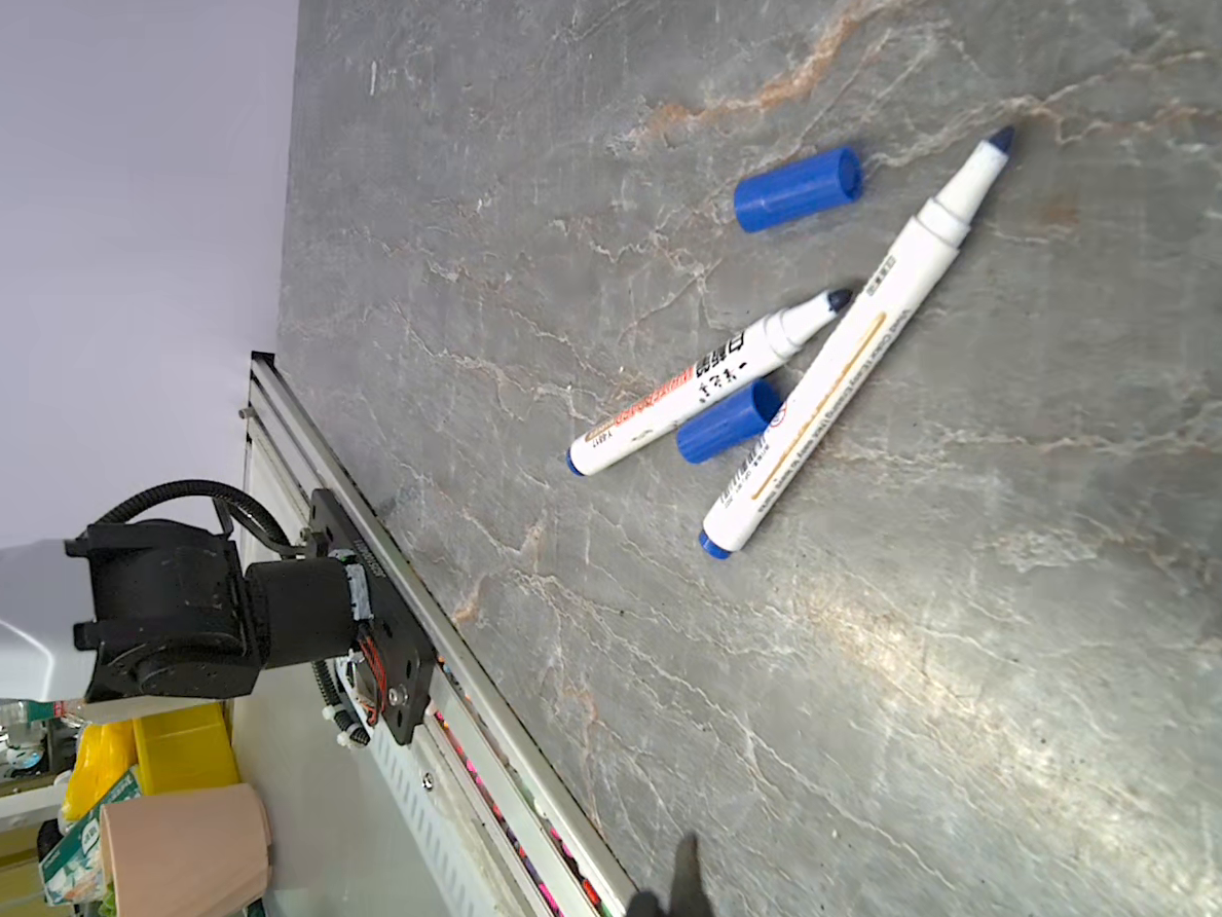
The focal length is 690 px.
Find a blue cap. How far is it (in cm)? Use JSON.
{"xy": [808, 186], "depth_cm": 18.2}
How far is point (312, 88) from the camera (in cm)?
49.1
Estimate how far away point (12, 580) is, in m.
0.308
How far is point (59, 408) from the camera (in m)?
0.569
